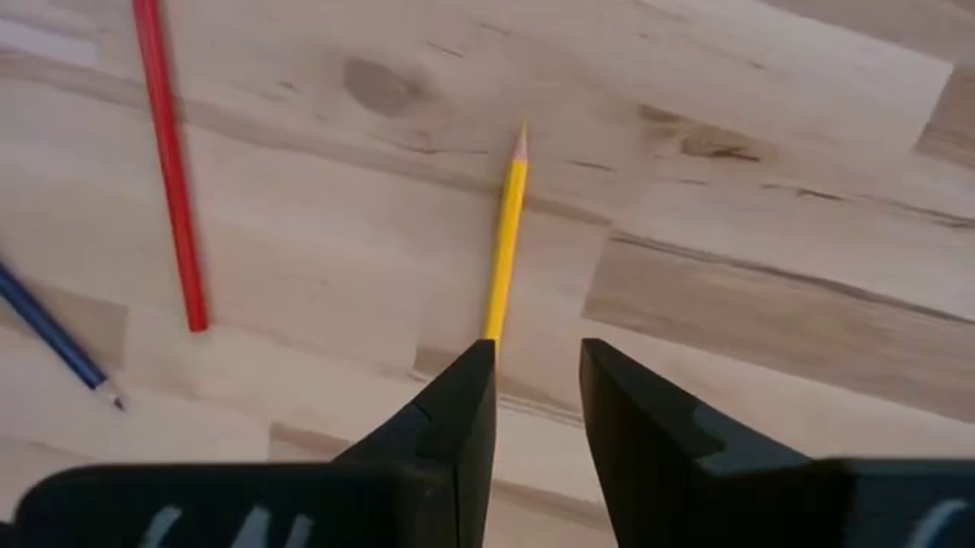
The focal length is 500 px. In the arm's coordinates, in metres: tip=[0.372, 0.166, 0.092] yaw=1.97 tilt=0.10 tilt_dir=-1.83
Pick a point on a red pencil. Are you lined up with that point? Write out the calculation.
Red pencil: at (180, 207)
Going straight down, the gripper lands at: (542, 250)
Error right in the picture ≈ -0.146 m
Error up in the picture ≈ 0.018 m
Picture right, in the arm's axes = (cos(yaw), sin(yaw)) = (cos(1.97), sin(1.97)) = (-0.389, 0.921)
Picture up, in the arm's axes = (-sin(yaw), cos(yaw)) = (-0.921, -0.389)
Move = error right · picture right + error up · picture up = -0.146 · (-0.389, 0.921) + 0.018 · (-0.921, -0.389) = (0.040, -0.141) m
New position = tip + move = (0.372, 0.166) + (0.040, -0.141) = (0.412, 0.025) m
Distance to move = √(0.040² + (-0.141)²) = 0.147 m
Lined up (within 0.02 m)? 0.147 ≥ 0.02, so no
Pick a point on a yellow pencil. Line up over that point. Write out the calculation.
Yellow pencil: at (509, 215)
Going straight down, the gripper lands at: (542, 250)
Error right in the picture ≈ -0.013 m
Error up in the picture ≈ 0.015 m
Picture right, in the arm's axes = (cos(yaw), sin(yaw)) = (cos(1.97), sin(1.97)) = (-0.389, 0.921)
Picture up, in the arm's axes = (-sin(yaw), cos(yaw)) = (-0.921, -0.389)
Move = error right · picture right + error up · picture up = -0.013 · (-0.389, 0.921) + 0.015 · (-0.921, -0.389) = (-0.009, -0.018) m
New position = tip + move = (0.372, 0.166) + (-0.009, -0.018) = (0.363, 0.148) m
Distance to move = √((-0.009)² + (-0.018)²) = 0.02012 m
Lined up before the move (within 0.02 m)? 0.02012 ≥ 0.02, so no
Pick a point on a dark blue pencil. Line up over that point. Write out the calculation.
Dark blue pencil: at (15, 291)
Going straight down, the gripper lands at: (542, 250)
Error right in the picture ≈ -0.226 m
Error up in the picture ≈ -0.019 m
Picture right, in the arm's axes = (cos(yaw), sin(yaw)) = (cos(1.97), sin(1.97)) = (-0.389, 0.921)
Picture up, in the arm's axes = (-sin(yaw), cos(yaw)) = (-0.921, -0.389)
Move = error right · picture right + error up · picture up = -0.226 · (-0.389, 0.921) + (-0.019) · (-0.921, -0.389) = (0.105, -0.201) m
New position = tip + move = (0.372, 0.166) + (0.105, -0.201) = (0.477, -0.035) m
Distance to move = √(0.105² + (-0.201)²) = 0.227 m
Lined up before the move (within 0.02 m)? 0.227 ≥ 0.02, so no
